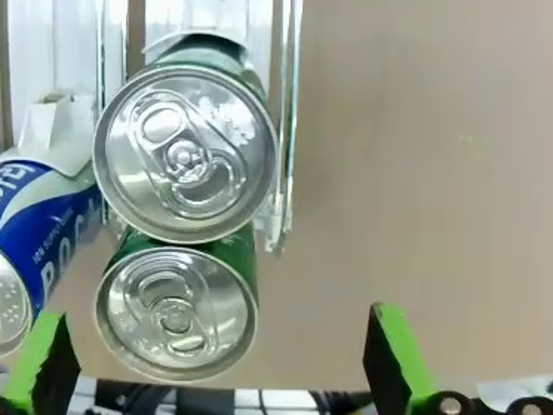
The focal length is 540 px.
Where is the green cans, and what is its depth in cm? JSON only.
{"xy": [187, 151], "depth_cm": 14.4}
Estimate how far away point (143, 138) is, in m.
0.14
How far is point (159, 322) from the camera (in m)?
0.16
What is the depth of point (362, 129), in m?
0.29
